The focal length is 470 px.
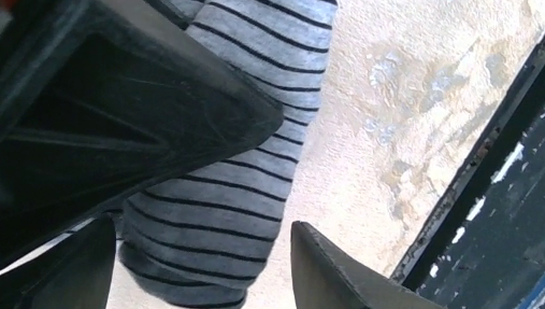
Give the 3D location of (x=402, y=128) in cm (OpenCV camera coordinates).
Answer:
(4.8, -1.0, 18.0)

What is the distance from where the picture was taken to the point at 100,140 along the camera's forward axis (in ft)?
0.30

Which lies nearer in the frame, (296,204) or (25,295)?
(25,295)

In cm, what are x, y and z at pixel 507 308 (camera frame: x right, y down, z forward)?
(11.4, 7.5, 23.9)

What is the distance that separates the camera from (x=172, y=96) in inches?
3.68

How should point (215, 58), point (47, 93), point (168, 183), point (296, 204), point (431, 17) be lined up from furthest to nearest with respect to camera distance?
point (296, 204), point (431, 17), point (168, 183), point (215, 58), point (47, 93)

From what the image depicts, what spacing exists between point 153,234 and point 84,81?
0.200ft

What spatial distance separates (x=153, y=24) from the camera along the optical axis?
3.10 inches

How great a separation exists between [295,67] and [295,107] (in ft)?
0.04

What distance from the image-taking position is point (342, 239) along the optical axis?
19.9cm

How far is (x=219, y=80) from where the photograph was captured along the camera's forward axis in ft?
0.32

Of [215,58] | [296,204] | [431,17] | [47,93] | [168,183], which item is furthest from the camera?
[296,204]

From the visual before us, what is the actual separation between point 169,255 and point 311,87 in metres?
0.06

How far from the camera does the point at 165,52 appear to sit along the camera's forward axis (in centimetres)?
7.9

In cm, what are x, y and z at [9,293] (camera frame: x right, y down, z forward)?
(-4.9, 2.6, 8.1)

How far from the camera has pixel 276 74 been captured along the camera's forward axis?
0.13 metres

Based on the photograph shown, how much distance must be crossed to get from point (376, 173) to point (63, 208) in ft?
0.41

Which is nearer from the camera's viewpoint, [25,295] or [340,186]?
[25,295]

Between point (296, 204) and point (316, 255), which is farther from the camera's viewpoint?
point (296, 204)

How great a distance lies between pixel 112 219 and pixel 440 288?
0.16 metres

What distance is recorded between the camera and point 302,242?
12.5 cm

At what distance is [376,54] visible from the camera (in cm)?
16.3

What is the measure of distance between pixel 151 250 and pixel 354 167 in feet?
0.29
